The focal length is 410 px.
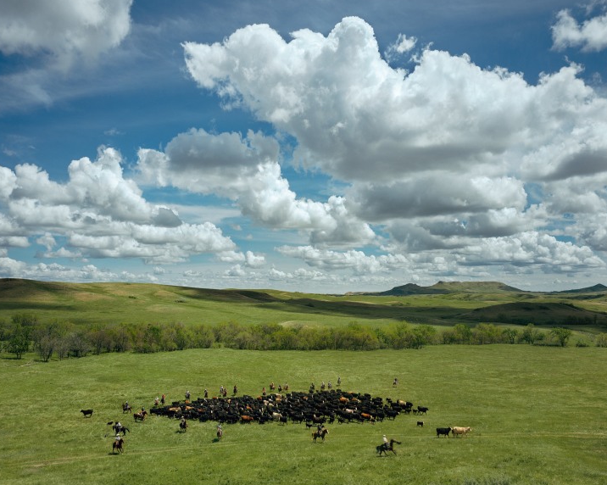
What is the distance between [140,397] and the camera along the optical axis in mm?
56650

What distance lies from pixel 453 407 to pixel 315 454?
2443 centimetres

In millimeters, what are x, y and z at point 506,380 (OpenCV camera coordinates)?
(32500, 22340, 67668)

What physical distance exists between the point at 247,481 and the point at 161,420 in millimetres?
21988

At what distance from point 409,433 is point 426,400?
15.8 metres

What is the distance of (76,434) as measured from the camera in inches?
1620

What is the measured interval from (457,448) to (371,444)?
24.2 feet

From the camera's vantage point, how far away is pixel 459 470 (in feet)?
96.2

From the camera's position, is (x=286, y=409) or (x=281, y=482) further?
(x=286, y=409)

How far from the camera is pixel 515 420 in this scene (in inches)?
1728

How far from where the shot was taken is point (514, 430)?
40.7 m

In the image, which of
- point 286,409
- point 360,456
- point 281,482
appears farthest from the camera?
point 286,409

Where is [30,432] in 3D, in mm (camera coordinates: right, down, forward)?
(-28282, 19669, 41374)

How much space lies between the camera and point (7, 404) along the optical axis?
49.8 metres

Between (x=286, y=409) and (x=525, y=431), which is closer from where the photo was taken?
(x=525, y=431)

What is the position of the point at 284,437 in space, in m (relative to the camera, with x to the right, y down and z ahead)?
(-2.01, 19.86, 41.73)

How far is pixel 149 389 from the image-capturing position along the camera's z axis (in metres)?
60.7

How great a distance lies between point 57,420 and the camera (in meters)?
45.4

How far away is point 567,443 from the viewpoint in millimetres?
35326

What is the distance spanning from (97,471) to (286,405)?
24.7m

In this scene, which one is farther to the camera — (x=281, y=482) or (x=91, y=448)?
(x=91, y=448)

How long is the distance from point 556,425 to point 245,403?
34.2 m

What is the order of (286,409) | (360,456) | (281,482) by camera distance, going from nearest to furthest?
1. (281,482)
2. (360,456)
3. (286,409)
